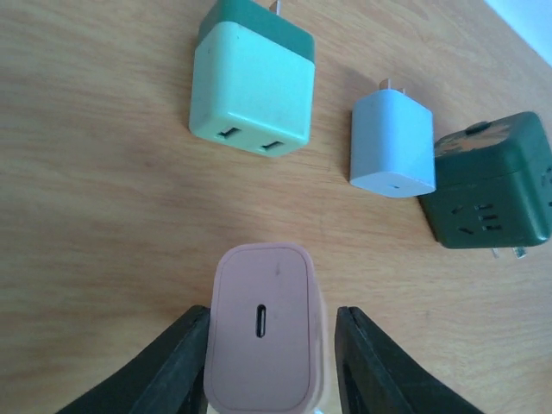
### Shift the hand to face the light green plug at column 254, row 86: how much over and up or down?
0.7 centimeters to the left, 5.8 centimeters up

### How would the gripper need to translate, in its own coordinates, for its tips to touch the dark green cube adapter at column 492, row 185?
10.7 centimeters to the right, 0.8 centimeters up, 8.5 centimeters forward

